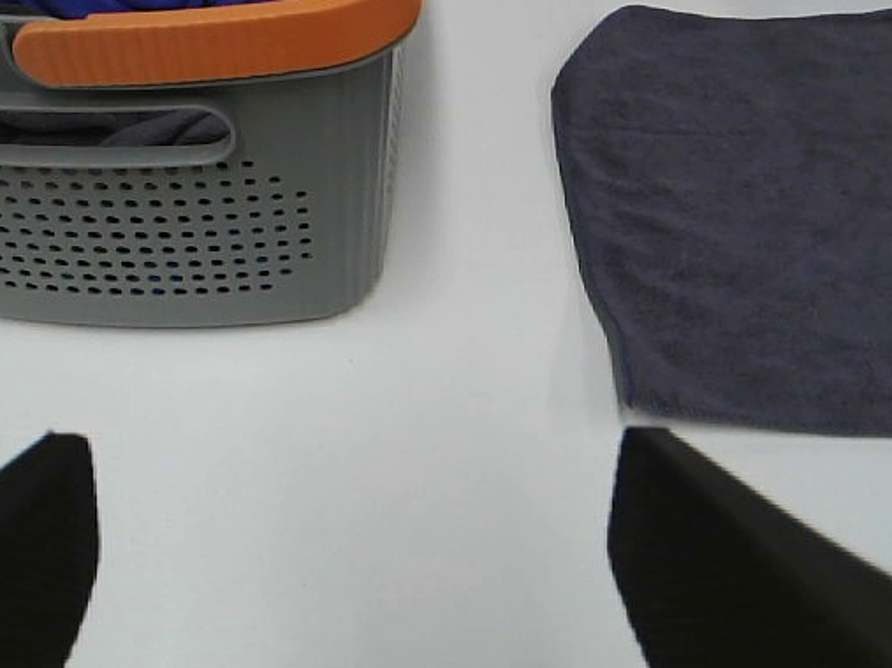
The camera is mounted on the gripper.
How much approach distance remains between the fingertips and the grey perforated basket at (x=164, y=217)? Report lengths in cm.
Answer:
About 25.6 centimeters.
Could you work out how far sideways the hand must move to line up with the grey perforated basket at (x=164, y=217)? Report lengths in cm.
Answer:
7.7 centimeters left.
